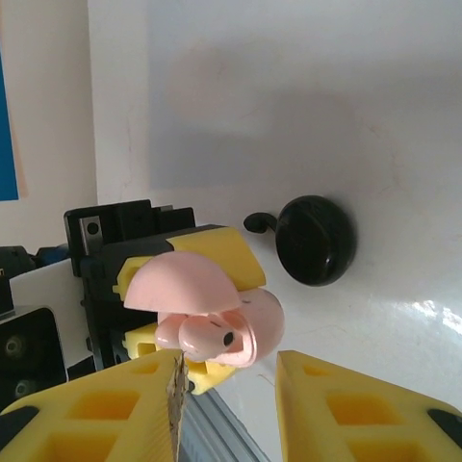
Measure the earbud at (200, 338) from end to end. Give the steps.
Physical span ≈ 1.7 cm
Opposite edges: (179, 340), (234, 336)
Span in the image = √((234 − 179)² + (340 − 336)²) = 55 px
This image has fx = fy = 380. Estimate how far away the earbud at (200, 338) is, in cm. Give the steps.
Depth = focal length × physical span / span in the image = 380 × 1.7 / 55 = 11.7 cm
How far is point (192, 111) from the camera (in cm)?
33.2
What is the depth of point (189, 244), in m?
0.14
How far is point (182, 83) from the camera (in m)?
0.34
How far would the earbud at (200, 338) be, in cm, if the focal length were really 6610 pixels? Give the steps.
Depth = focal length × physical span / span in the image = 6610 × 1.7 / 55 = 204.3 cm
